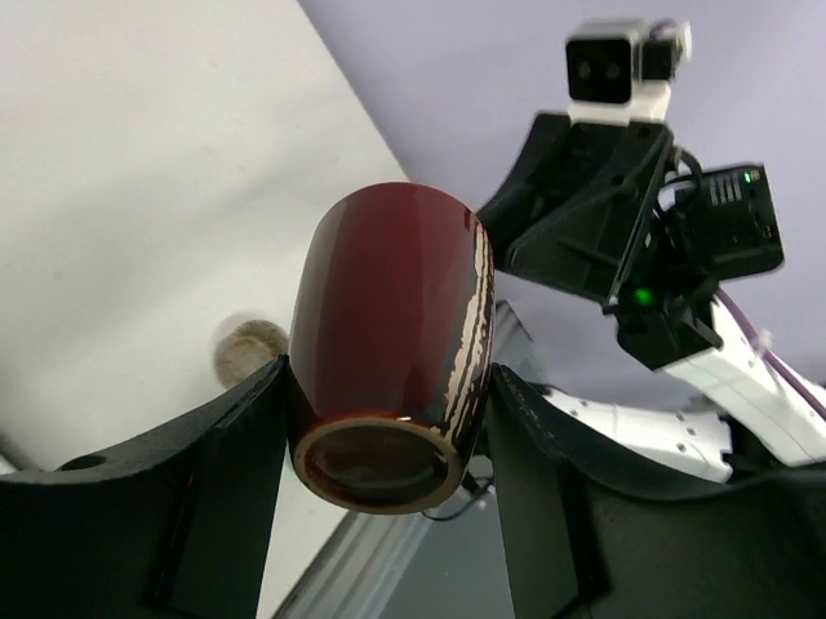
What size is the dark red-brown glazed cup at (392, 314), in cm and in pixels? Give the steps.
Real span ≈ 9.5 cm
Edge pixels: (376, 512), (404, 184)
Span in pixels = √((404 - 376)² + (512 - 184)²) = 329 px
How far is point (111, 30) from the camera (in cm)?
50.8
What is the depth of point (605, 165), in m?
0.265
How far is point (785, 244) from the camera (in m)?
0.630
